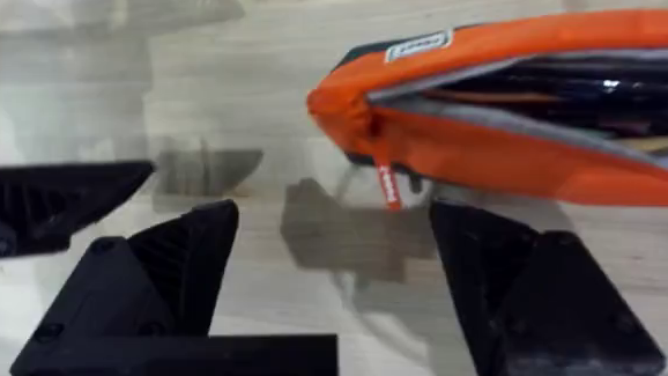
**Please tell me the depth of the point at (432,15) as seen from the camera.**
27.4 cm

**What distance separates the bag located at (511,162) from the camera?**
20.4 cm

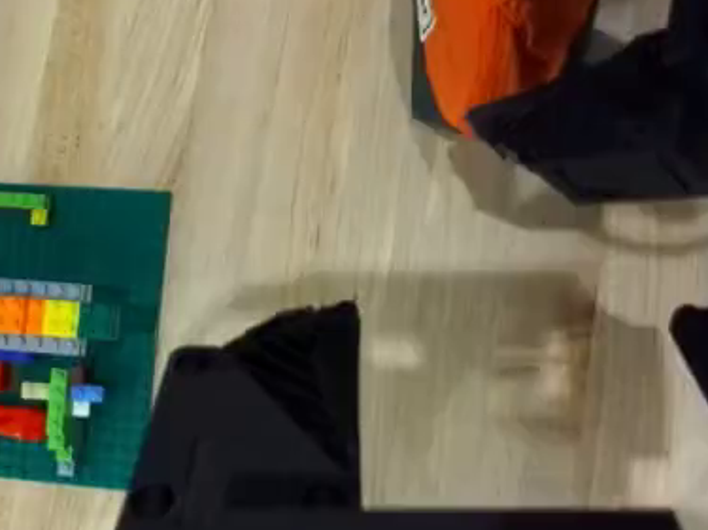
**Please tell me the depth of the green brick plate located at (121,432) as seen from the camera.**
36.6 cm

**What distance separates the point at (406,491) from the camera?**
34.7 cm

